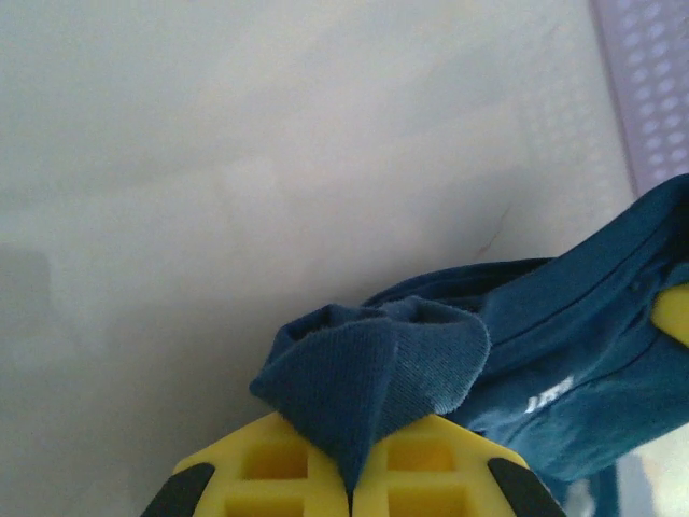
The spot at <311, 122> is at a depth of 15.1 centimeters.
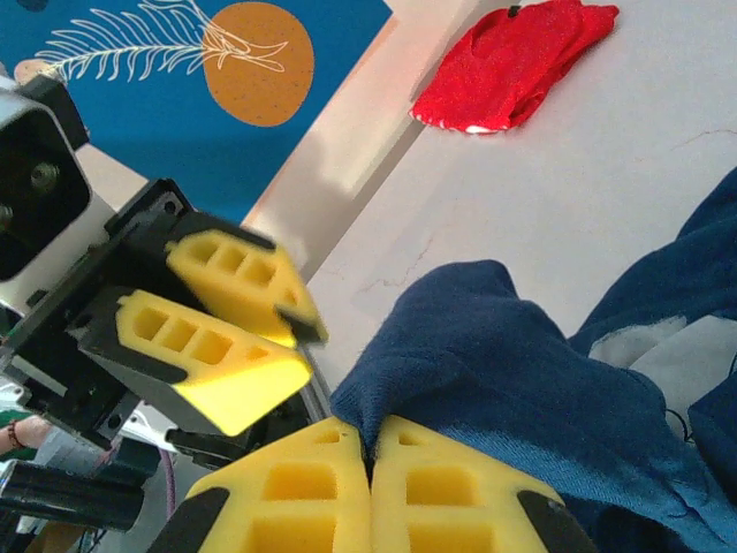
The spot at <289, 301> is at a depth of 16.0 centimeters.
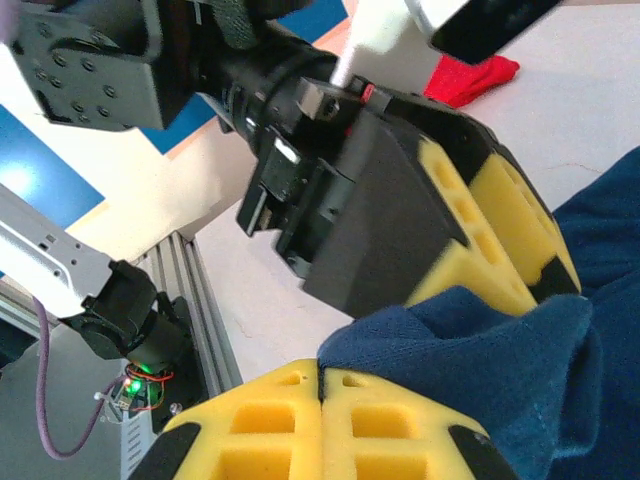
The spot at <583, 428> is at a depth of 11.1 centimeters.
